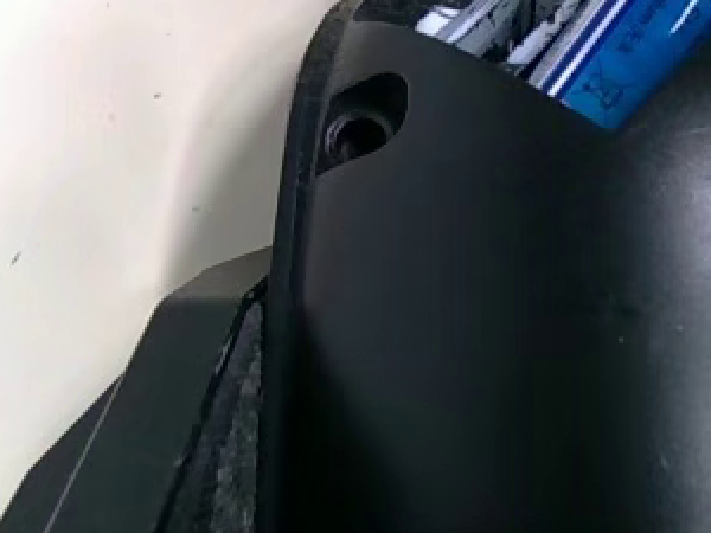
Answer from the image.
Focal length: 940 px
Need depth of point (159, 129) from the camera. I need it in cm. around 12.2 centimetres
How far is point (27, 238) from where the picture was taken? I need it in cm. around 11.9 centimetres
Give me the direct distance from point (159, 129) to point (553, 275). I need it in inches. around 2.5 inches
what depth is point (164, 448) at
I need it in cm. around 6.6 centimetres
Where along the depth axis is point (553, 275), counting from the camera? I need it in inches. around 3.0 inches
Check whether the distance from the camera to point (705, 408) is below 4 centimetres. nope
